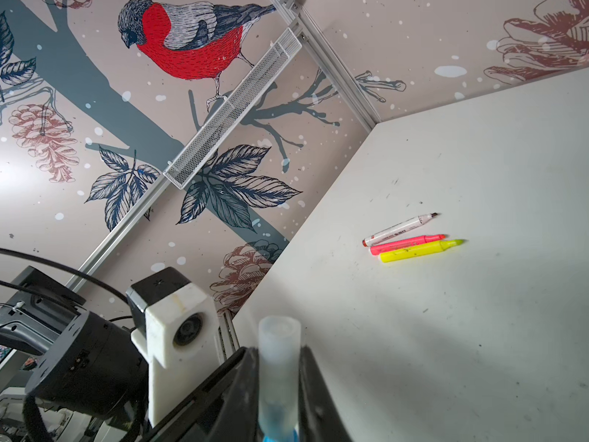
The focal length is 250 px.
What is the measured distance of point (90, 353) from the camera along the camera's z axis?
0.567ft

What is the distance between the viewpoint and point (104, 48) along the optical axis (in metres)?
0.543

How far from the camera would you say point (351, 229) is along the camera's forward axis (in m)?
0.556

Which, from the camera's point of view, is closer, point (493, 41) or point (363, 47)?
point (493, 41)

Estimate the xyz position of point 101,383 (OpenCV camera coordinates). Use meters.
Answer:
(-0.142, 0.112, 0.175)

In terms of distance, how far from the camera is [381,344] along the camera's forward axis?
1.162 ft

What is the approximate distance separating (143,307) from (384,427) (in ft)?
0.992

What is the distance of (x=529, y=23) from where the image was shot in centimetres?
42.9

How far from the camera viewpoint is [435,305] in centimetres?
33.5

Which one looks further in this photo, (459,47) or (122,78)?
(122,78)

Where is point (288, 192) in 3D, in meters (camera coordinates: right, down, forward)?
(-0.021, -0.085, 0.774)

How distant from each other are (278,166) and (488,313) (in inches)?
23.08

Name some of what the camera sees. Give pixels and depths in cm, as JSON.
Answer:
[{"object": "yellow marker", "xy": [420, 251], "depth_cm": 38.8}, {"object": "white-barrelled marker", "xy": [399, 228], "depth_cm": 44.1}]

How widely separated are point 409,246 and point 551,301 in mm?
166

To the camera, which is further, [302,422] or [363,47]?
[363,47]

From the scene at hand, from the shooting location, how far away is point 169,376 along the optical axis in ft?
0.477

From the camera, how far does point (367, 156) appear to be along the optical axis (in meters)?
0.698

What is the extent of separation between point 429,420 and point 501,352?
9.8cm
